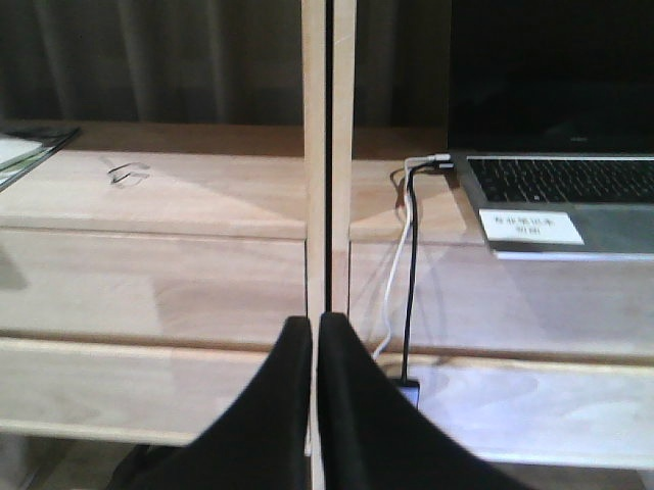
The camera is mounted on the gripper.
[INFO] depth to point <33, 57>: 0.828 m
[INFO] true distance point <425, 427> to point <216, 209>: 0.462 m
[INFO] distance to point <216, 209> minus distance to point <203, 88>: -0.307 m
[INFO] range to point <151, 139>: 0.712 m
